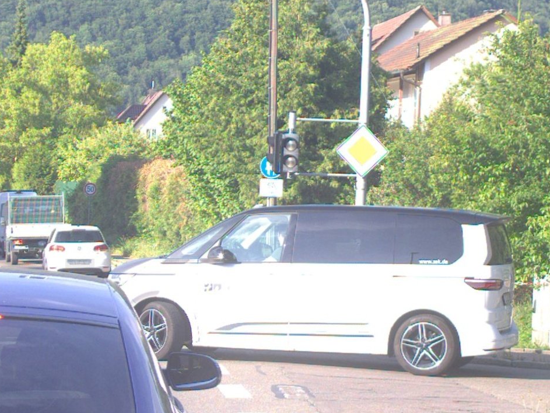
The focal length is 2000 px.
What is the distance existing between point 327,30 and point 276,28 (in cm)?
151

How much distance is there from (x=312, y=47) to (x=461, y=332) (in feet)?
102

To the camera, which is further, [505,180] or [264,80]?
[264,80]

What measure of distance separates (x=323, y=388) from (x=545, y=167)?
377 inches

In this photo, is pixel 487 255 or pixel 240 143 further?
pixel 240 143

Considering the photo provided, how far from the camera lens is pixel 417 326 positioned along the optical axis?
73.8 ft

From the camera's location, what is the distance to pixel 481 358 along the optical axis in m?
22.4

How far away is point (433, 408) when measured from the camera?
18.1 m

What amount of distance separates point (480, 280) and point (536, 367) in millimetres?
3272

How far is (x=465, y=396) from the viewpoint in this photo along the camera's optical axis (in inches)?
773

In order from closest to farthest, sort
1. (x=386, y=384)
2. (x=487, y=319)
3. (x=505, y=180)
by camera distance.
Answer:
(x=386, y=384), (x=487, y=319), (x=505, y=180)

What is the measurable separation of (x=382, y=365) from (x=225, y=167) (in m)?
33.5

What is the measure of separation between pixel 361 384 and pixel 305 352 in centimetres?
238

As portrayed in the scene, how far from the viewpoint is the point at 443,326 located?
22.5m

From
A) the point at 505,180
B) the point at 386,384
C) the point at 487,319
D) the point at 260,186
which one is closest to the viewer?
the point at 386,384

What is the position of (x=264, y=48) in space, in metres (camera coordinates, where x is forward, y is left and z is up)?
(54.39, 0.29, 4.24)

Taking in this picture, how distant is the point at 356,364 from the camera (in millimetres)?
23362

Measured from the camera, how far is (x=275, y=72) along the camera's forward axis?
5354cm

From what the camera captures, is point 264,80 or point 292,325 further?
point 264,80

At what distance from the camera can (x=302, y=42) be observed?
175 ft

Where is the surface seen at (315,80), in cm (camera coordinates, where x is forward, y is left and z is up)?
(5282, -105, 330)

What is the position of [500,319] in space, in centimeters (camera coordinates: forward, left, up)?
(2229, -249, -125)

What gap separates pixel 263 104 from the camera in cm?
5365
